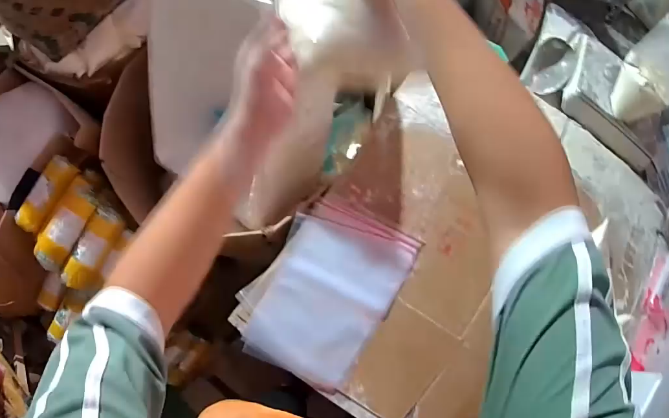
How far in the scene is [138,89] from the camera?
3.147 ft

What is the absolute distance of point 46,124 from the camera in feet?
2.874

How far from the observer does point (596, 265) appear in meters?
0.230

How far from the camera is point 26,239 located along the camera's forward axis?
3.020 ft

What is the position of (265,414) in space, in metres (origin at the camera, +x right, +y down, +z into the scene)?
(-0.105, 0.401, 0.687)

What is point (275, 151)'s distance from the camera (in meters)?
0.873

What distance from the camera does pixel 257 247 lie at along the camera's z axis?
125.2 centimetres

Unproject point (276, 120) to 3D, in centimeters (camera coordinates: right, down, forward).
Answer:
(-6.2, -9.6, 42.1)

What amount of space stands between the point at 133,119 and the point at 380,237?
0.733 meters

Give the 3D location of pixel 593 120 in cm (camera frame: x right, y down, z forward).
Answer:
(70.1, -17.9, 87.6)

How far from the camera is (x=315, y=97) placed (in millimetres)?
889

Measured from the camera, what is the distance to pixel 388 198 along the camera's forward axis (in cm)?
88.7

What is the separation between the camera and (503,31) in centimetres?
146.8

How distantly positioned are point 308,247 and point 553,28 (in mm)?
945
